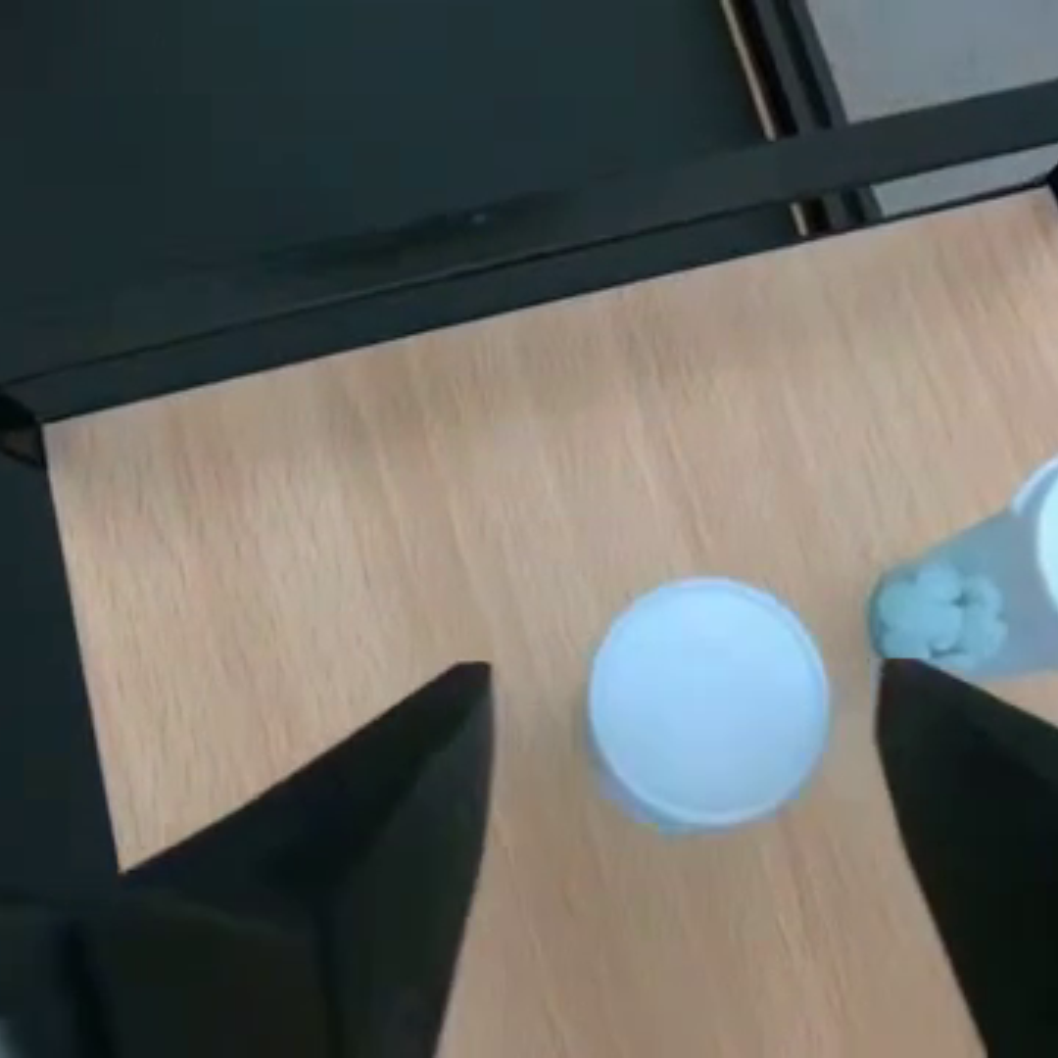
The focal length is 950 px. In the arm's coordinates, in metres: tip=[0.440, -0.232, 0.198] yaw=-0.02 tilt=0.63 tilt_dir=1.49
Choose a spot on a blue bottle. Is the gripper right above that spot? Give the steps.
Blue bottle: pixel (709, 700)
Spot straight below the gripper: (684, 695)
Offset right in the picture ≈ 0.001 m
Offset up in the picture ≈ -0.001 m
Picture right, in the arm's axes = (cos(yaw), sin(yaw)) = (cos(-0.02), sin(-0.02)) = (1.000, -0.020)
Picture up, in the arm's axes = (-sin(yaw), cos(yaw)) = (0.020, 1.000)
Move = offset right · picture right + offset up · picture up = 0.001 · (1.000, -0.020) + (-0.001) · (0.020, 1.000) = (0.001, -0.001) m
Target = tip + move = (0.440, -0.232) + (0.001, -0.001) = (0.441, -0.233) m
Distance to move = √(0.001² + (-0.001)²) = 0.001 m
Lined up (within 0.02 m)? 0.001 < 0.02, so yes
